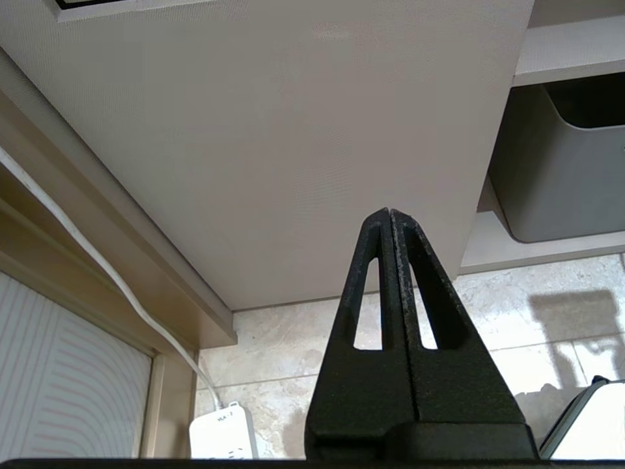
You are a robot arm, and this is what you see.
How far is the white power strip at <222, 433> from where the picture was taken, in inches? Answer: Approx. 27.5in
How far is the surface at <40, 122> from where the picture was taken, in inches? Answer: Approx. 14.6in
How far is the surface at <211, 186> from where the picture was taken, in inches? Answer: Approx. 18.9in
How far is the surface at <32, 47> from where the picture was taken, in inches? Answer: Approx. 13.2in
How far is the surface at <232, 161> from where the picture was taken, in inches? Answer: Approx. 17.7in
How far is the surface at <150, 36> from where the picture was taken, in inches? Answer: Approx. 13.0in
